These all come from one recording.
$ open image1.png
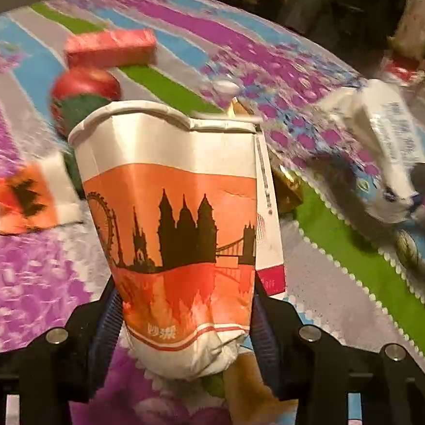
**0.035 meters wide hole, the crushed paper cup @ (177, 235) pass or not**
No

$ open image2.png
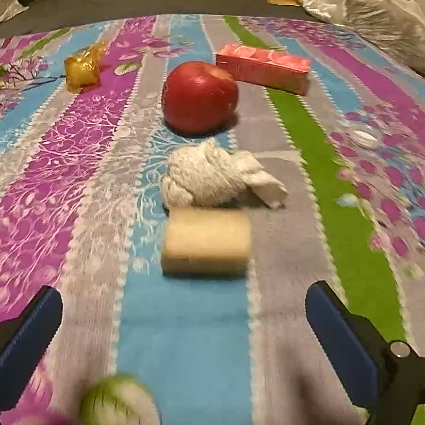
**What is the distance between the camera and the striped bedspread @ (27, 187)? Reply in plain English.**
Estimated at 0.229 meters.

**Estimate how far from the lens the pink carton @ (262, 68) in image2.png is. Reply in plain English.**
Its depth is about 0.364 meters.

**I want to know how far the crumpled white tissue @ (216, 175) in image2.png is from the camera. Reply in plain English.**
Its depth is about 0.189 meters.

